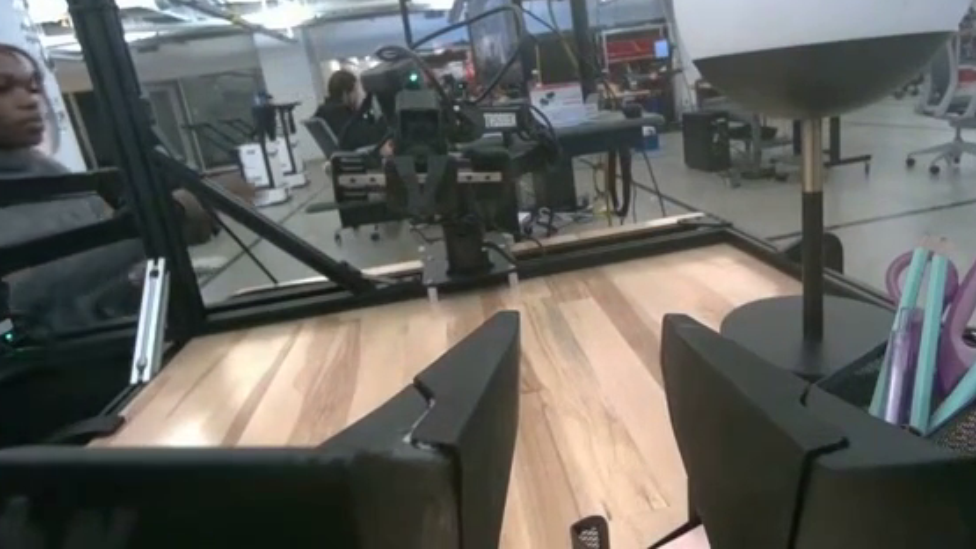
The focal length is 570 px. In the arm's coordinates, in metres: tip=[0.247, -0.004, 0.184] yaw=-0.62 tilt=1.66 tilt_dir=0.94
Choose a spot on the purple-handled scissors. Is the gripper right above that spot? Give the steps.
Purple-handled scissors: pixel (964, 292)
Spot straight below the gripper: below the image
Gap right in the image ≈ 0.200 m
Gap up in the image ≈ 0.169 m
Image right, in the arm's axes = (cos(yaw), sin(yaw)) = (cos(-0.62), sin(-0.62)) = (0.814, -0.581)
Image up, in the arm's axes = (-sin(yaw), cos(yaw)) = (0.581, 0.814)
Move = gap right × image right + gap up × image up = 0.200 × (0.814, -0.581) + 0.169 × (0.581, 0.814) = (0.261, 0.021) m
New position = tip + move = (0.247, -0.004) + (0.261, 0.021) = (0.508, 0.017) m
Length of the move = √(0.261² + 0.021²) = 0.262 m
Lined up (within 0.02 m)? 0.262 ≥ 0.02, so no
